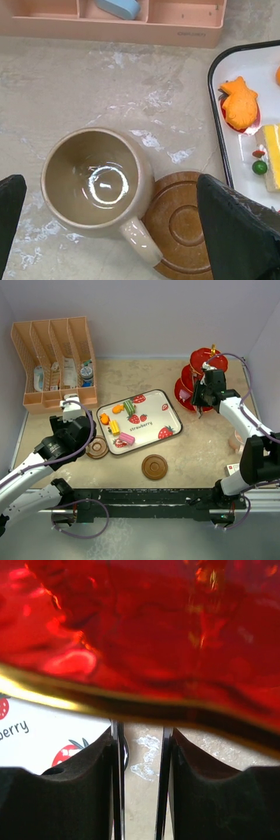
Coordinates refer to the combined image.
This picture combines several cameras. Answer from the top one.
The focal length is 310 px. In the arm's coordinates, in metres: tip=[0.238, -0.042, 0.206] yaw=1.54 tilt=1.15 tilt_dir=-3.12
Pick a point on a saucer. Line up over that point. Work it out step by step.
Saucer: at (185, 225)
Spot straight below the gripper: (130, 201)
Offset right in the image: about 0.049 m
Offset up in the image: about -0.019 m
Image right, in the arm's axes = (cos(yaw), sin(yaw)) = (cos(1.54), sin(1.54)) = (0.031, 1.000)
Image up, in the arm's axes = (-sin(yaw), cos(yaw)) = (-1.000, 0.031)
Move = offset right * image right + offset up * image up = 0.049 * (0.031, 1.000) + (-0.019) * (-1.000, 0.031) = (0.021, 0.048) m
Target = tip + move = (0.238, -0.042) + (0.021, 0.048) = (0.259, 0.006) m
Length of the move = sqrt(0.021^2 + 0.048^2) = 0.052 m
Lined up before the move (within 0.02 m)? 0.052 >= 0.02, so no
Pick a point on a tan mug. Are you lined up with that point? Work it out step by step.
Tan mug: at (94, 179)
Spot straight below the gripper: (130, 201)
Offset right in the image: about -0.045 m
Offset up in the image: about 0.030 m
Image right, in the arm's axes = (cos(yaw), sin(yaw)) = (cos(1.54), sin(1.54)) = (0.031, 1.000)
Image up, in the arm's axes = (-sin(yaw), cos(yaw)) = (-1.000, 0.031)
Move = offset right * image right + offset up * image up = -0.045 * (0.031, 1.000) + 0.030 * (-1.000, 0.031) = (-0.031, -0.044) m
Target = tip + move = (0.238, -0.042) + (-0.031, -0.044) = (0.207, -0.086) m
Length of the move = sqrt((-0.031)^2 + (-0.044)^2) = 0.054 m
Lined up (within 0.02 m)? 0.054 >= 0.02, so no
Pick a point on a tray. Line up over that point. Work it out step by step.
Tray: at (217, 120)
Spot straight below the gripper: (130, 201)
Offset right in the image: about 0.087 m
Offset up in the image: about 0.088 m
Image right, in the arm's axes = (cos(yaw), sin(yaw)) = (cos(1.54), sin(1.54)) = (0.031, 1.000)
Image up, in the arm's axes = (-sin(yaw), cos(yaw)) = (-1.000, 0.031)
Move = offset right * image right + offset up * image up = 0.087 * (0.031, 1.000) + 0.088 * (-1.000, 0.031) = (-0.085, 0.090) m
Target = tip + move = (0.238, -0.042) + (-0.085, 0.090) = (0.153, 0.048) m
Length of the move = sqrt((-0.085)^2 + 0.090^2) = 0.124 m
Lined up before the move (within 0.02 m)? 0.124 >= 0.02, so no
